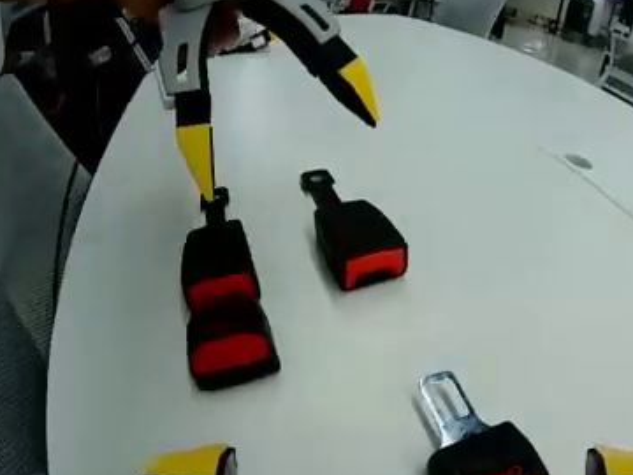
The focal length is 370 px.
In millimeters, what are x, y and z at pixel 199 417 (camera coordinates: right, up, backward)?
(-71, -97, -187)

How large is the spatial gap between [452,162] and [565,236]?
0.15 m

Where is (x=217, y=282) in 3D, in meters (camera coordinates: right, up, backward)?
(-0.063, -0.026, -0.227)

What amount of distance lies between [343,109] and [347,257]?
33.3 centimetres

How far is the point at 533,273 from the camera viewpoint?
0.26 metres

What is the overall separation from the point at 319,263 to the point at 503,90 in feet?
1.95

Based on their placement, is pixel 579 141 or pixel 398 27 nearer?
pixel 579 141

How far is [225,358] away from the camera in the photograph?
19.1cm

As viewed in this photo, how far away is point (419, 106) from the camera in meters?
0.53

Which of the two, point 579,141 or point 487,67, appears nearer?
point 579,141

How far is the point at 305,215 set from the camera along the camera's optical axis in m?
0.33

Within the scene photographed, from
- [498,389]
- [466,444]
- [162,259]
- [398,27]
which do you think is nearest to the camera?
[466,444]

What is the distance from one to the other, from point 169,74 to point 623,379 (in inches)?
14.22

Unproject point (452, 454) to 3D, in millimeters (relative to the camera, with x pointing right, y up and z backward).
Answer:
(59, -98, -140)

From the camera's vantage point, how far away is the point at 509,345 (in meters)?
0.21

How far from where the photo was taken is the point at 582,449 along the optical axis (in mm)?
148

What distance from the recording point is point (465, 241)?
11.61 inches

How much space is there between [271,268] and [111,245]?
0.548 ft

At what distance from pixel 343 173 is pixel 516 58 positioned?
881 mm

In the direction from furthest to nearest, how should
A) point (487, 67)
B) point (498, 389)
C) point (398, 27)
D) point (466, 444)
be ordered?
1. point (398, 27)
2. point (487, 67)
3. point (498, 389)
4. point (466, 444)

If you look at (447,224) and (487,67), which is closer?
(447,224)

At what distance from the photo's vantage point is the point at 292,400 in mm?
194

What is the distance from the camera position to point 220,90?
63.8cm
